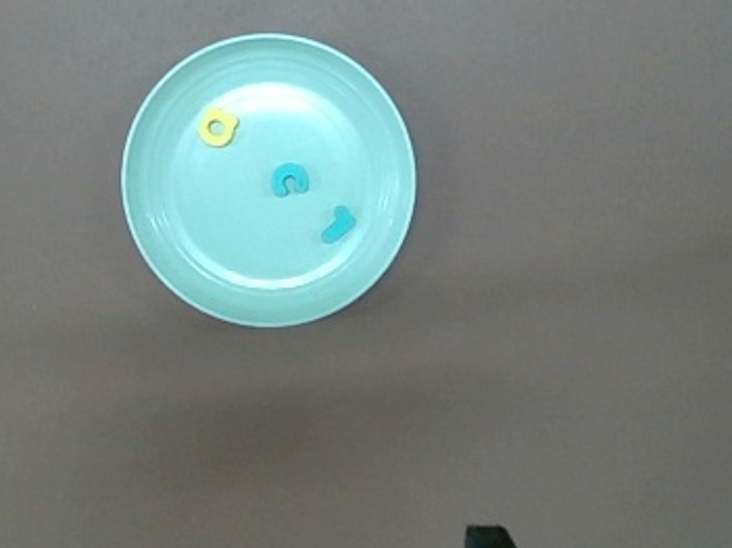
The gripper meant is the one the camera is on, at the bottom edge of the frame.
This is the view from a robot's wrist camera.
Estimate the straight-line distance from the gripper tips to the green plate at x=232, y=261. around 40.4 centimeters
